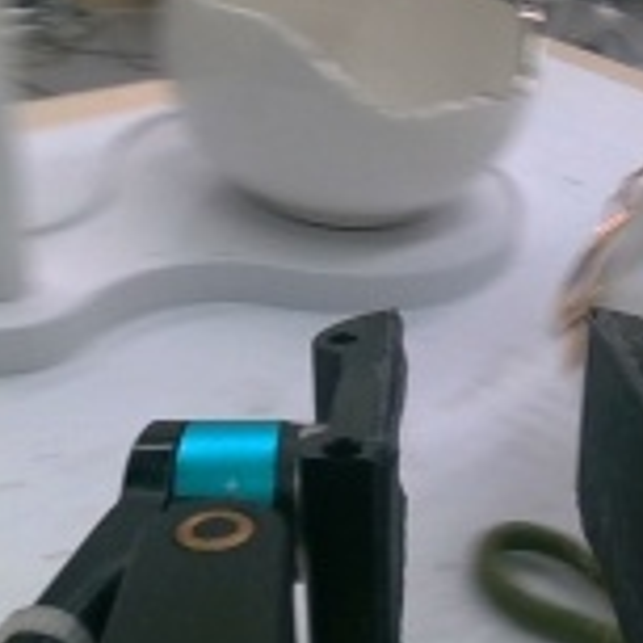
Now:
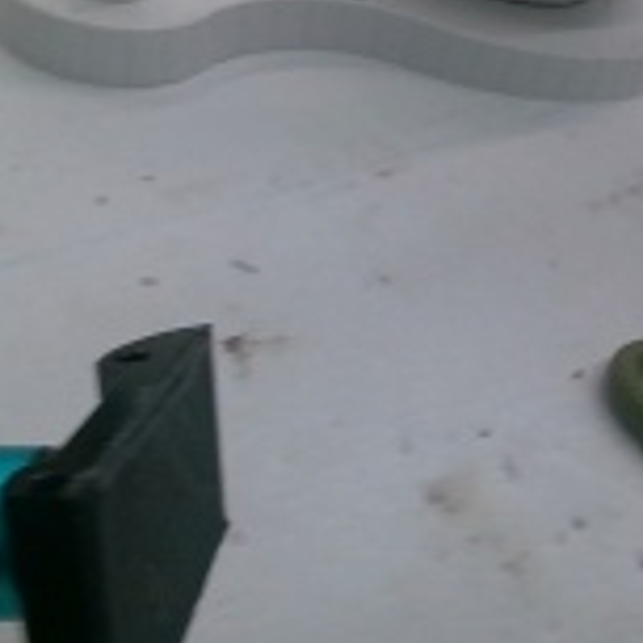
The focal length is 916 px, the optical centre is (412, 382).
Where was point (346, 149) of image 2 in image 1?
[224, 393]
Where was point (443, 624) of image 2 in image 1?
out of view
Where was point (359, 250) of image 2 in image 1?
hidden
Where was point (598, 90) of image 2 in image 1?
[443, 294]
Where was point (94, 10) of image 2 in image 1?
out of view
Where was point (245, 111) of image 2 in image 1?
[131, 375]
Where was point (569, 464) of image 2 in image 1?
out of view
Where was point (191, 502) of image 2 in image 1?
on the gripper
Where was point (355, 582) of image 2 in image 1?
out of view
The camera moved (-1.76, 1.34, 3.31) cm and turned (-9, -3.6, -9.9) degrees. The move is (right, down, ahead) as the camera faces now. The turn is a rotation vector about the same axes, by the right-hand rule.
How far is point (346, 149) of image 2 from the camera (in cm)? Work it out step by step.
Match in image 1: (224, 393)
Lens distortion: small
Corrected for the turn = (224, 393) rotated by (9, 3.6, 9.9) degrees = (294, 222)
Parallax in y = 222 - 149 = 73 px
Pixels from centre = 222 - 382 = -160 px
Depth = (focal length * move down - pixels from centre * move ahead) / parallax = (916 * 1.34 - (-160) * 3.31) / 73 = (1227.44 - (-529.6)) / 73 = 1757.04 / 73 = 24.1 cm
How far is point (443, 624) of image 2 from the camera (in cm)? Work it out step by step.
Match in image 1: out of view, so can't triangulate
Depth by eye ~ 15.0 cm
